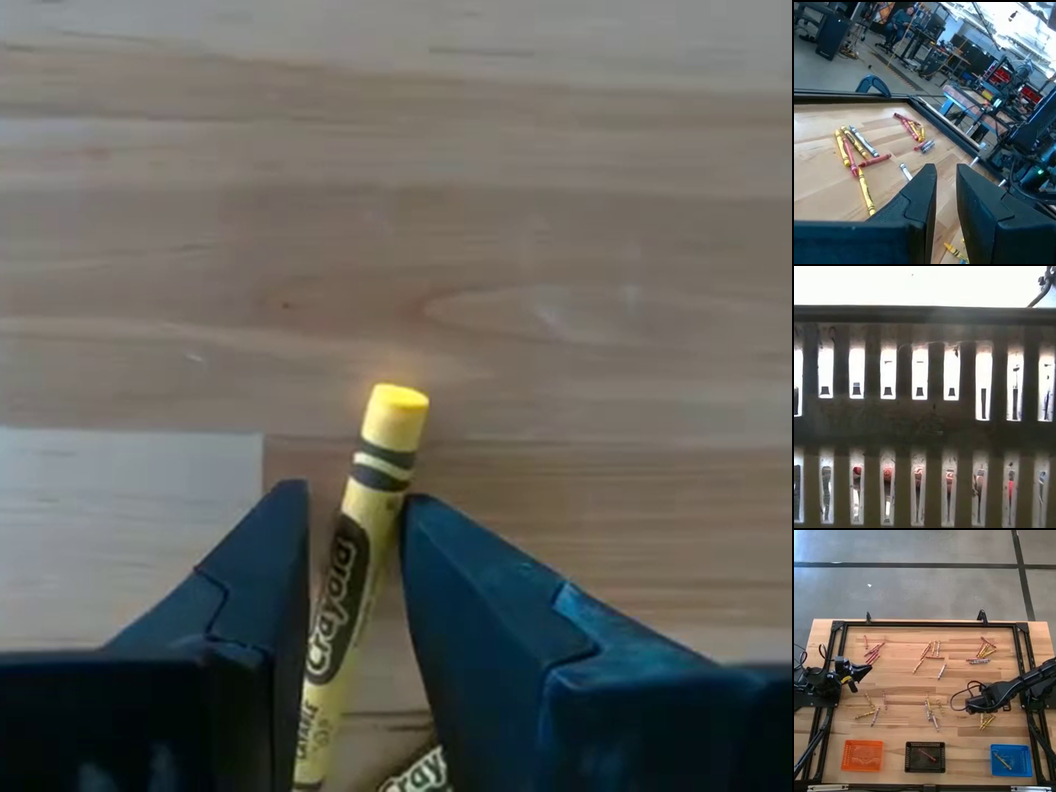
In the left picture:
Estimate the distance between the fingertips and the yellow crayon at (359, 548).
0.2 inches
